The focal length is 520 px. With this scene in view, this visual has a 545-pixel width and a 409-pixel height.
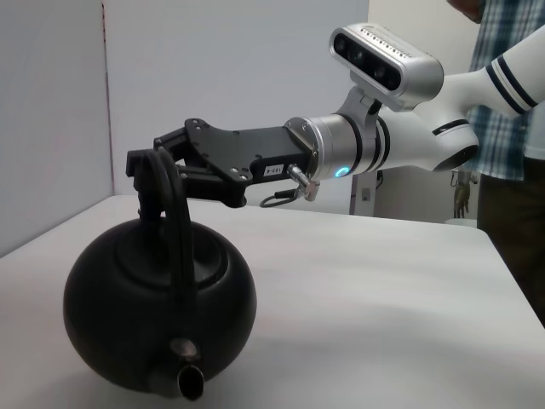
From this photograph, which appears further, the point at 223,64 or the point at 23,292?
the point at 223,64

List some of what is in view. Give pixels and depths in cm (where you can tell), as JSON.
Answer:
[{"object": "plaid shirt", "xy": [510, 128]}, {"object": "teapot", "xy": [154, 308], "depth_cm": 30.9}, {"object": "handle", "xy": [176, 223], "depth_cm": 30.1}]

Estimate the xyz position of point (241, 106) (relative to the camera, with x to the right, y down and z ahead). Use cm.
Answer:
(-4.0, -15.8, 81.2)

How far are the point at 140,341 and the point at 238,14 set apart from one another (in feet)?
1.943

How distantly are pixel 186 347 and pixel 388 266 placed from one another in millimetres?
385

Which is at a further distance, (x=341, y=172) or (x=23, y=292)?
(x=23, y=292)

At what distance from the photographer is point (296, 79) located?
0.786m

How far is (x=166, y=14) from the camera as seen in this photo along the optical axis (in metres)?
0.788

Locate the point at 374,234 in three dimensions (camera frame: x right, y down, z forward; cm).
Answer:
(15.3, 4.0, 73.7)

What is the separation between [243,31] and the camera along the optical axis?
0.777 meters

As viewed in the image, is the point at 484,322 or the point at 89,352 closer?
the point at 89,352

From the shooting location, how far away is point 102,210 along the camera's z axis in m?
0.805

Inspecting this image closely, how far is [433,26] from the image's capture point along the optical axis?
2.372 m

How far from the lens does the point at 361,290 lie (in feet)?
1.861

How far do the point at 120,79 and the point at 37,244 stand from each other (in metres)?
0.308

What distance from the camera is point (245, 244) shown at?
687 millimetres

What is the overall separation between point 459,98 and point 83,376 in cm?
40.0

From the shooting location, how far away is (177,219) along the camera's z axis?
301 mm
